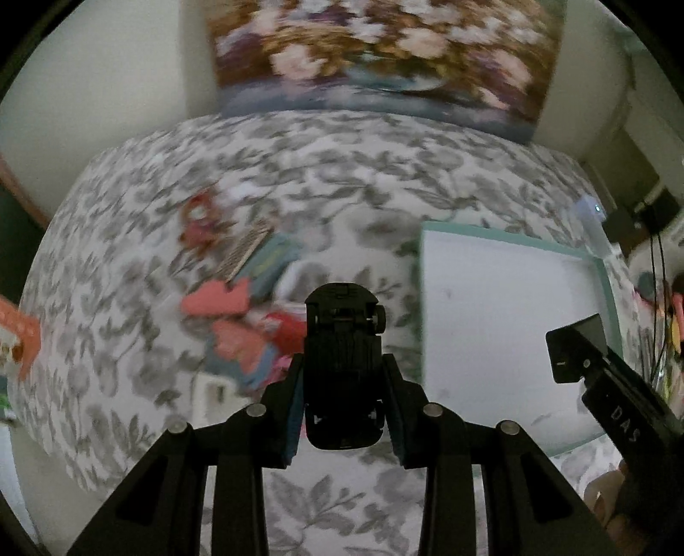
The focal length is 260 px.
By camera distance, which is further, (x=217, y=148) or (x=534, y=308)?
(x=217, y=148)

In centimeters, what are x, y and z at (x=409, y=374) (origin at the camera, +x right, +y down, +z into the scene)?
(6.0, 7.1, 21.6)

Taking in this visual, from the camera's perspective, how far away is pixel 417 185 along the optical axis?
0.984 feet

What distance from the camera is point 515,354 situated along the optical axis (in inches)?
8.57

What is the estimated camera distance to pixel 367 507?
167 mm

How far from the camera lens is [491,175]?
31.9 centimetres

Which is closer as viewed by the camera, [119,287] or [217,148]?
[119,287]

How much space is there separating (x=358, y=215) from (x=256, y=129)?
0.249 m

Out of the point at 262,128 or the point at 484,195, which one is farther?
the point at 262,128

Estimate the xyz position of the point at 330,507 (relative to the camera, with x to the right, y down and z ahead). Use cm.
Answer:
(-0.9, 18.0, 16.7)

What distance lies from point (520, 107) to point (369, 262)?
0.426 meters

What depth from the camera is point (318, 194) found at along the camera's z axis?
0.289 meters

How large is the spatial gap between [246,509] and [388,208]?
29.1 cm

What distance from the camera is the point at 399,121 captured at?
0.361 m

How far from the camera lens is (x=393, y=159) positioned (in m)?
0.318

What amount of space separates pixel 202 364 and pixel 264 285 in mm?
95

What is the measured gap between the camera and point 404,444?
0.068 m
